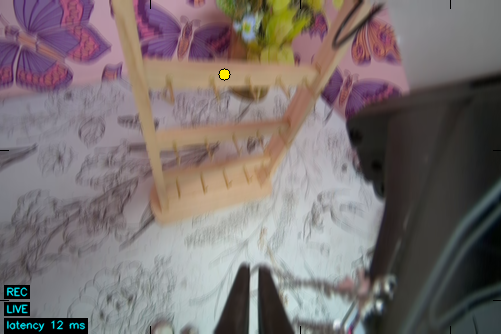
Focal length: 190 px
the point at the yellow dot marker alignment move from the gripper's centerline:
Left 31 mm and up 79 mm.
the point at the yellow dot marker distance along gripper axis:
151 mm.
